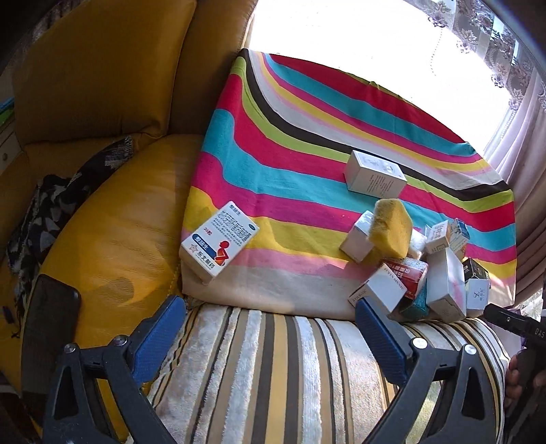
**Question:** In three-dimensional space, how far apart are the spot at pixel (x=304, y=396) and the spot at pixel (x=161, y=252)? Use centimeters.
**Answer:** 17.9

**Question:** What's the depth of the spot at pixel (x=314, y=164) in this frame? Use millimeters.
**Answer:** 345

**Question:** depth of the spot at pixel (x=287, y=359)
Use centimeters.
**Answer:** 13.2

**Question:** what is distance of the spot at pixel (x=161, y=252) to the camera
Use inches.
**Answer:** 7.6

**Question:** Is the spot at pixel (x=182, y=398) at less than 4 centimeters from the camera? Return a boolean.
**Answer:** False

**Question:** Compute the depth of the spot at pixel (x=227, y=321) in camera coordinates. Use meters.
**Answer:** 0.174

